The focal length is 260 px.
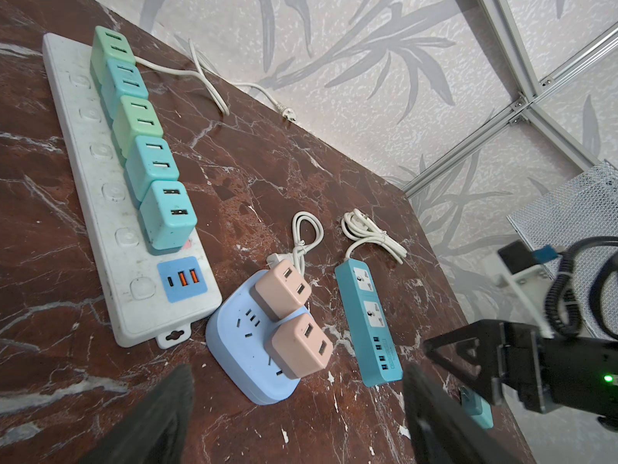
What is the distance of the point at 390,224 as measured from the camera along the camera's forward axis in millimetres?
663

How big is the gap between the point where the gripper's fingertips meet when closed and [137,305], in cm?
15.1

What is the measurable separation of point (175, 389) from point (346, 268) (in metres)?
0.332

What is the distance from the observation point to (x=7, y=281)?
16.8 cm

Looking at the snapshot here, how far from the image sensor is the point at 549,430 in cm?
55.0

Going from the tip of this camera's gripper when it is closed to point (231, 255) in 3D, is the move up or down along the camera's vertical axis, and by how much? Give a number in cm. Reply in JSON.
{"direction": "up", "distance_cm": 2.5}

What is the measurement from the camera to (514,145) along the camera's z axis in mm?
731

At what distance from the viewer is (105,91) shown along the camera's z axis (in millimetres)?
231

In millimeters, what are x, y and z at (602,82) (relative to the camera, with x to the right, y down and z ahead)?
(673, -322, 627)

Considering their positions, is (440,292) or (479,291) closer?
(440,292)

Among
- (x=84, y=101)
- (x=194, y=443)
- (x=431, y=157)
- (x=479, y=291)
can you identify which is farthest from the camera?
(x=431, y=157)

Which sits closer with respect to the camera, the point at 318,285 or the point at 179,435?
the point at 179,435

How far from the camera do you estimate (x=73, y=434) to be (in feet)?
0.507

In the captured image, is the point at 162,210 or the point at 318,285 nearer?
the point at 162,210

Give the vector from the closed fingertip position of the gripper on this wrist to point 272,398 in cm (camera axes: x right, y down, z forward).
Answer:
(-2.7, 8.1, 12.4)

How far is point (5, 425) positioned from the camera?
14.0cm

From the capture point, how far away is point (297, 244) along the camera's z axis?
1.214 feet

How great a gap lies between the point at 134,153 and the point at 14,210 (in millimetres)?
95

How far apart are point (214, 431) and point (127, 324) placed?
10.6 cm

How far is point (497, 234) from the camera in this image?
0.717m

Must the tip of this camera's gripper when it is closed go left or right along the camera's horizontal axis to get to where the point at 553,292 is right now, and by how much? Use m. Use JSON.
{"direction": "right", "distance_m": 0.224}

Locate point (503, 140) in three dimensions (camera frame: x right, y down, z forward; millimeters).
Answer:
(541, -240, 752)

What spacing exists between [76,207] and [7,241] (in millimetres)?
50

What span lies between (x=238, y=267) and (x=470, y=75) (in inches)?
27.68

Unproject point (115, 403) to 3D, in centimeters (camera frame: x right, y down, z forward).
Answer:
(-13.4, 11.0, 17.4)

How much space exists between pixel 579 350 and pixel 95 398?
14.85 inches

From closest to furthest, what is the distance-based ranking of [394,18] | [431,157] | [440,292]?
[394,18]
[440,292]
[431,157]
